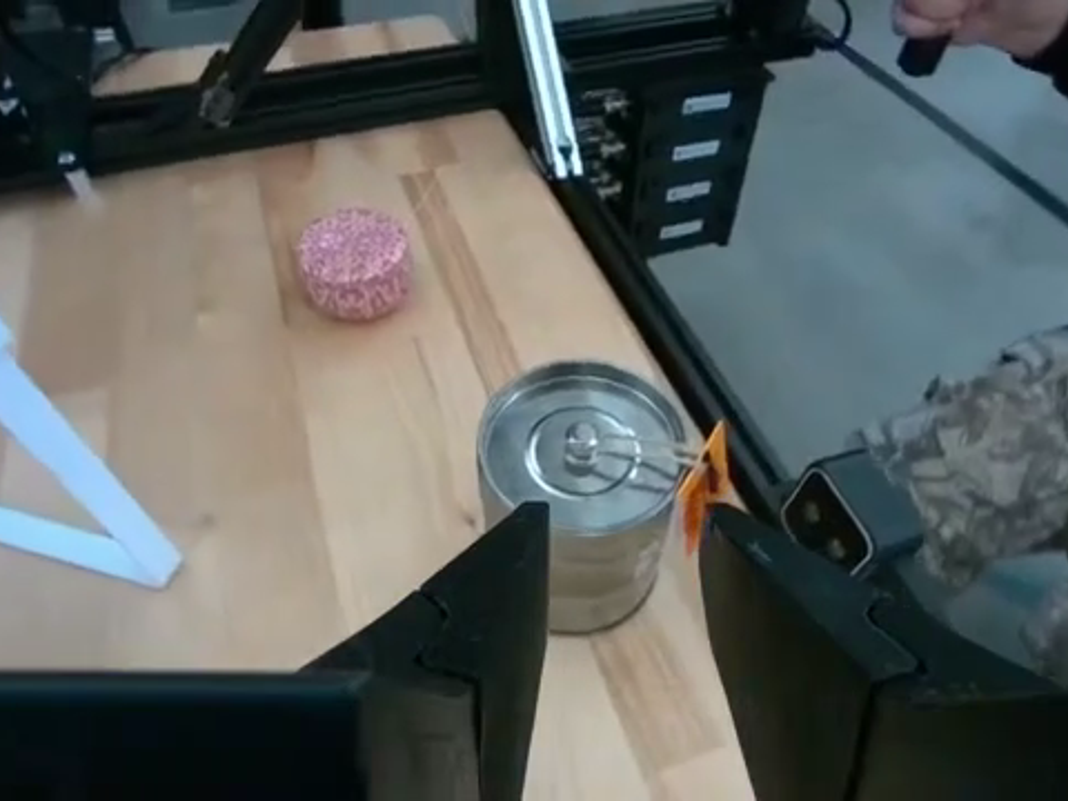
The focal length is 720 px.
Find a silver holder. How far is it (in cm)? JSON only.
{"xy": [584, 495], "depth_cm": 25.1}
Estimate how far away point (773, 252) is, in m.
1.773
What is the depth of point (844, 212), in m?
1.885
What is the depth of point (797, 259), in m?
1.757
